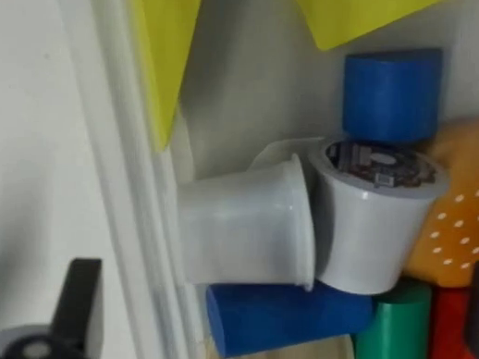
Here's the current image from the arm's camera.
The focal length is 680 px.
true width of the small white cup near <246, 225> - 0.047 m
